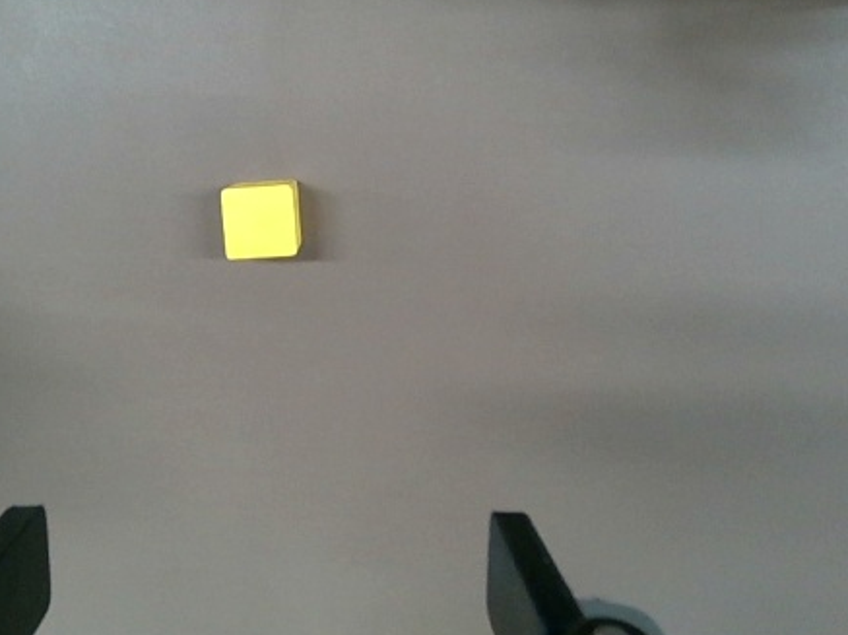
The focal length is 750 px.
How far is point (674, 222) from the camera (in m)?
0.540
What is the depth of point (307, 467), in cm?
59.8
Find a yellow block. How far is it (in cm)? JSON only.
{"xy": [262, 224], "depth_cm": 51.7}
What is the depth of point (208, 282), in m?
0.578
